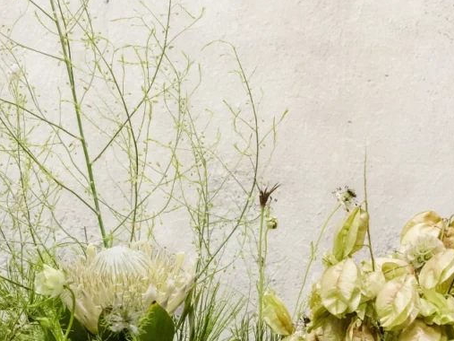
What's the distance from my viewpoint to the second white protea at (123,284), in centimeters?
141.1 centimeters, roughly.
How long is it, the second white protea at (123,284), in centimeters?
Around 14.0 centimeters long.
